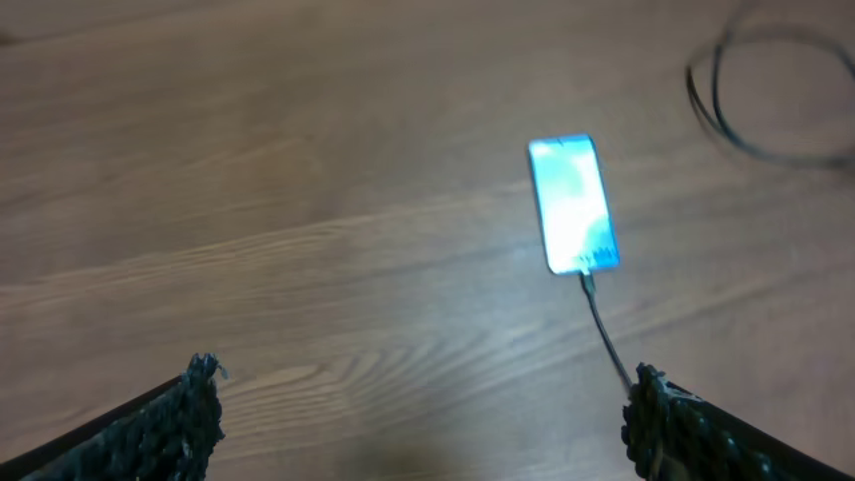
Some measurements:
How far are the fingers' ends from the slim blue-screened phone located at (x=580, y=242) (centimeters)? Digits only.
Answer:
42.4
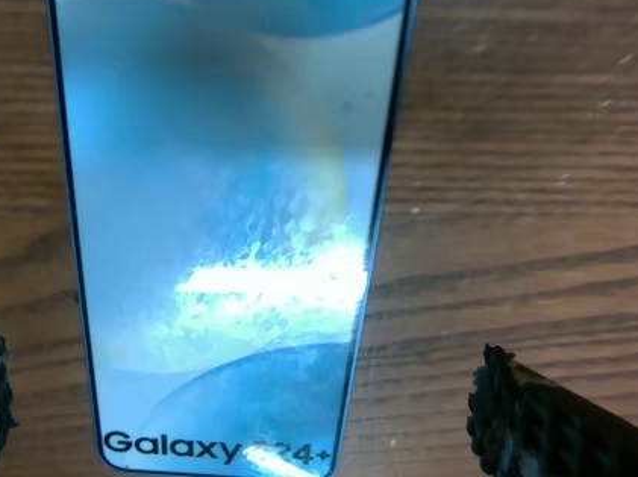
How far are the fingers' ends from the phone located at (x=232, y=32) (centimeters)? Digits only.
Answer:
6.9
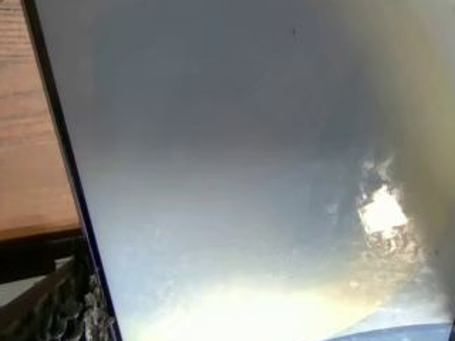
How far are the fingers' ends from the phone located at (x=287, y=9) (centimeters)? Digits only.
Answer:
5.6
